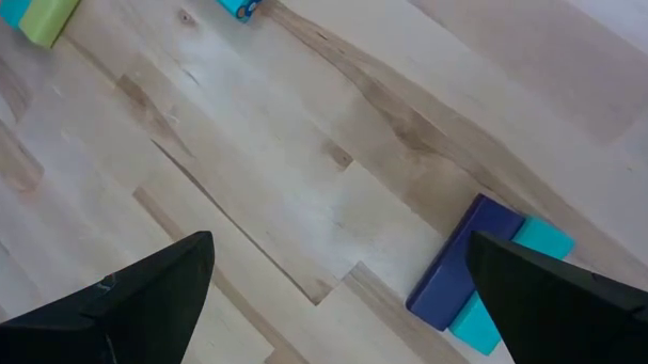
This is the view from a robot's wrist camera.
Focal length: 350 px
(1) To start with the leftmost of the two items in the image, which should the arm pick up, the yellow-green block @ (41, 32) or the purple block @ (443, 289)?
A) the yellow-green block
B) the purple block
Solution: A
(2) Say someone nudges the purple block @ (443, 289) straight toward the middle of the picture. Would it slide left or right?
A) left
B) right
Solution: A
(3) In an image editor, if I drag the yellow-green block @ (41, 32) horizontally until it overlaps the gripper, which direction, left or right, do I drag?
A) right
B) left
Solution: A
